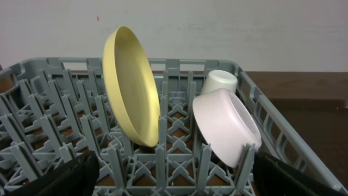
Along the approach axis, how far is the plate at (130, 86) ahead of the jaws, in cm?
20 centimeters in the pointing direction.
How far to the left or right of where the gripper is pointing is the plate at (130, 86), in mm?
It comes to 74 millimeters left.
